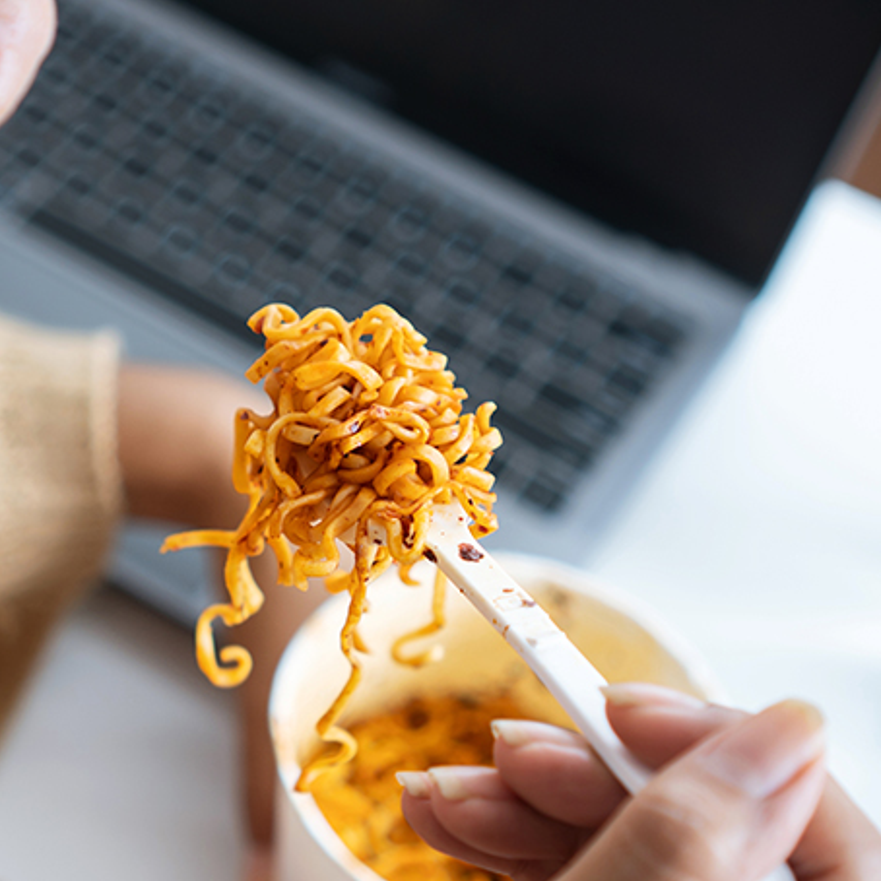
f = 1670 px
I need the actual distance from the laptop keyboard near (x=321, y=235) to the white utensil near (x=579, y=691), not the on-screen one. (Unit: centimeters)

29.0 centimeters

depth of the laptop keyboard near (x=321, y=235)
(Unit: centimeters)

55.8 centimeters

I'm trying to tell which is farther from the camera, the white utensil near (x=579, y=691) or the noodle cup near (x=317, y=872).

the noodle cup

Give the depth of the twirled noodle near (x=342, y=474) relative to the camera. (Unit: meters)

0.324 meters

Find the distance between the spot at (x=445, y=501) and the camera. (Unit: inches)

12.7 inches

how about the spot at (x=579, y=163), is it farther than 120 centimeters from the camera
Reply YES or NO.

NO

